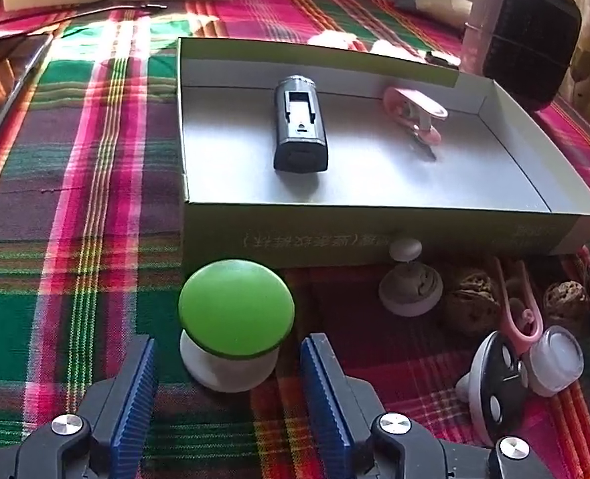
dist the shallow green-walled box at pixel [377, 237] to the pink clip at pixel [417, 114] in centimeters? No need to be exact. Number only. 13
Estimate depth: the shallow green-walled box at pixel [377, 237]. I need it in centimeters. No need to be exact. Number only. 16
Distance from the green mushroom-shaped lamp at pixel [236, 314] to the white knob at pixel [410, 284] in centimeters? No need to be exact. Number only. 7
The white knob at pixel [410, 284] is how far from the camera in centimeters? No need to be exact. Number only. 15
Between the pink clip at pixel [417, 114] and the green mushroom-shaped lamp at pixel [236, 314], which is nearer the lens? green mushroom-shaped lamp
